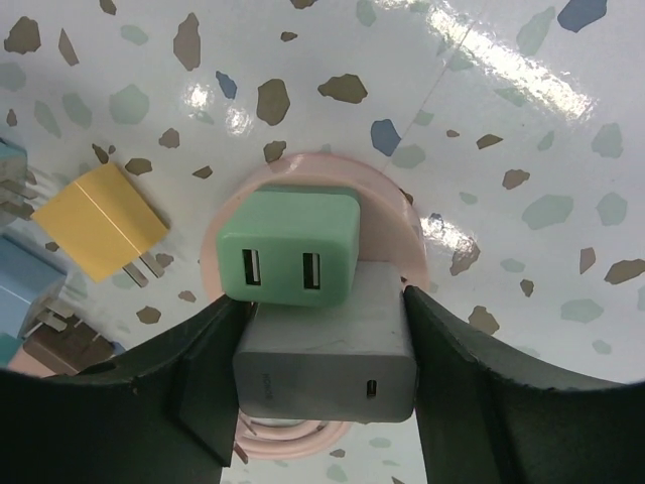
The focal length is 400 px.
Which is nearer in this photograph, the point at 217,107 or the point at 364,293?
the point at 364,293

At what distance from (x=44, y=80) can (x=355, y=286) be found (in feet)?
0.545

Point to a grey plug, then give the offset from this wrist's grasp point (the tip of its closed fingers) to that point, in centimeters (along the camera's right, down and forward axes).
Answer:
(328, 368), offset (0.1, 1.7, -3.5)

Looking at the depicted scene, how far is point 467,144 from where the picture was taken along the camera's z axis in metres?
0.165

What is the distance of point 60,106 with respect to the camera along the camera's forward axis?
180 mm

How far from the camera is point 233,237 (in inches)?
4.45

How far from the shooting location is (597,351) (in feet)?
0.667

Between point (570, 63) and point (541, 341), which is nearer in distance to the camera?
point (570, 63)

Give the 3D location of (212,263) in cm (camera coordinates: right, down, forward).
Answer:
(-5.2, 0.7, 17.3)

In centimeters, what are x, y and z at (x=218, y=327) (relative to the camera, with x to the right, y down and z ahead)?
(-3.0, 2.1, 10.7)

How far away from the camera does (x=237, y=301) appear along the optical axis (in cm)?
12.8

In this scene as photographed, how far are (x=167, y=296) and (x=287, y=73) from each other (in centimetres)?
13.8

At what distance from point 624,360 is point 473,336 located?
16.5 cm

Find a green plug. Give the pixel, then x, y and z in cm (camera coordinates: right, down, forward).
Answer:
(289, 252), at (-1.2, 0.1, 11.3)

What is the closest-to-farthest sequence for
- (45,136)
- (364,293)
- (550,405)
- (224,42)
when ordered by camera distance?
(550,405) < (364,293) < (224,42) < (45,136)

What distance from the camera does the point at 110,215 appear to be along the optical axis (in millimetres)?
173

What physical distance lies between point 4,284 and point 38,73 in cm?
10.7

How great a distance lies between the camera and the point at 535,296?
19.4 centimetres

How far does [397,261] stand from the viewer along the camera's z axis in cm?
16.0
